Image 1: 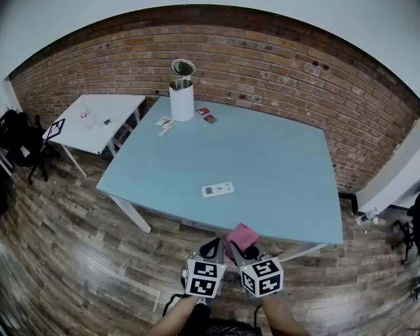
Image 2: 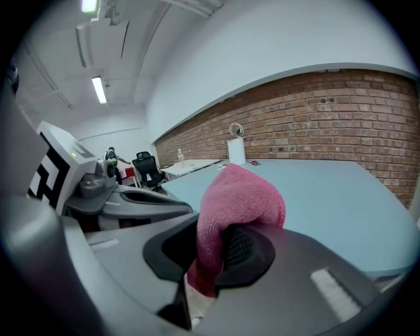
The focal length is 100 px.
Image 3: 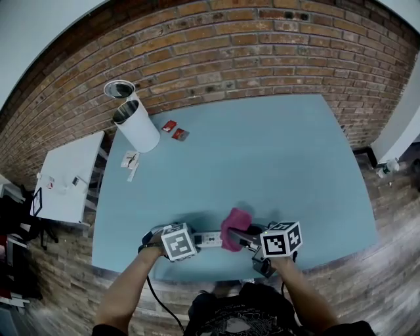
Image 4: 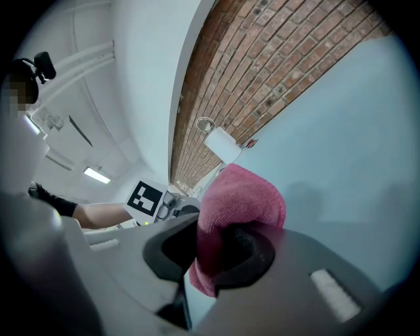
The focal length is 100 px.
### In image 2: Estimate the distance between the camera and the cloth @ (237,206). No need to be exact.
0.07 m

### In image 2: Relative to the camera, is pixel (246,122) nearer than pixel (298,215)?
nope

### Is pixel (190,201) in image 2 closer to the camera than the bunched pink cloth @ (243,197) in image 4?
nope

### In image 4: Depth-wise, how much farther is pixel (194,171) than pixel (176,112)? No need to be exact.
0.82 m

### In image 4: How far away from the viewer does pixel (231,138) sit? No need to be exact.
0.65 m

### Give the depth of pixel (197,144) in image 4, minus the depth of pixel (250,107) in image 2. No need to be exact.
0.29 m

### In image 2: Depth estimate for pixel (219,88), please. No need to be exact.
0.85 m

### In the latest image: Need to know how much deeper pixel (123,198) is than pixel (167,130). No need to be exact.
2.16 m

